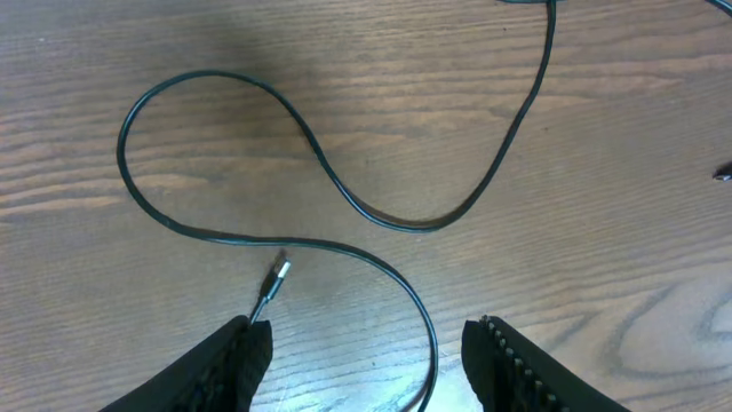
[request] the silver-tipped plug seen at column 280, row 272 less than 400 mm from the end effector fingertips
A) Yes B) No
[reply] A
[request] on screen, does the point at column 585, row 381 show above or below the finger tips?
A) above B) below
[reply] B
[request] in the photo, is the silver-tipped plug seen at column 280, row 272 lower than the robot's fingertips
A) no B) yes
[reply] A
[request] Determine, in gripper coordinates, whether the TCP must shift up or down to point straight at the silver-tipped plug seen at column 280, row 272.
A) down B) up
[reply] A
